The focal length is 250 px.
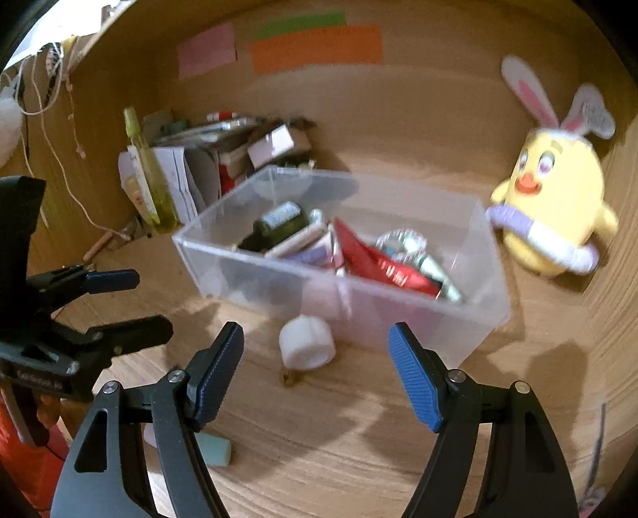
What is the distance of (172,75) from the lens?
335mm

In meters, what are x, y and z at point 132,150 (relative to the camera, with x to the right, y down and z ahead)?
(-0.268, -0.170, 0.262)

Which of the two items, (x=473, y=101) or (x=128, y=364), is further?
(x=473, y=101)

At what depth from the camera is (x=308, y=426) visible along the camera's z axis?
144 mm

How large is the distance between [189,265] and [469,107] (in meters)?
0.40

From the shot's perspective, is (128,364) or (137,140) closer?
(128,364)

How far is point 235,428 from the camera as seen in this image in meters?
0.14

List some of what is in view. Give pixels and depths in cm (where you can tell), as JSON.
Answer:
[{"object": "clear plastic bin", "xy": [470, 319]}, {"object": "red packet", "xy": [382, 267], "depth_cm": 17.9}, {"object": "yellow bunny-eared plush", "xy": [554, 206]}, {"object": "dark bottle", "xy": [280, 224], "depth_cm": 25.9}, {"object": "mint tube", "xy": [214, 448], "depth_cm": 12.1}, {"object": "tall yellow-green bottle", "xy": [149, 174], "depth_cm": 29.7}]

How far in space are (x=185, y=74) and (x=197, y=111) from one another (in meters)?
0.09

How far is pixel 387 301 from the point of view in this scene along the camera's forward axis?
13.6 centimetres

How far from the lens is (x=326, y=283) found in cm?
14.8

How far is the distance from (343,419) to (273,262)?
11.9 cm

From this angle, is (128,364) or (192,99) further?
(192,99)

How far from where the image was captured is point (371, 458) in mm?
121

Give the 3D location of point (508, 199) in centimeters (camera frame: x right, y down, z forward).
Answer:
(23.9, -8.0, 22.7)

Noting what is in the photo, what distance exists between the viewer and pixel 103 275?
0.16 meters

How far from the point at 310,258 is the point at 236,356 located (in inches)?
5.37

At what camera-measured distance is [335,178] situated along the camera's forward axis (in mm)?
268
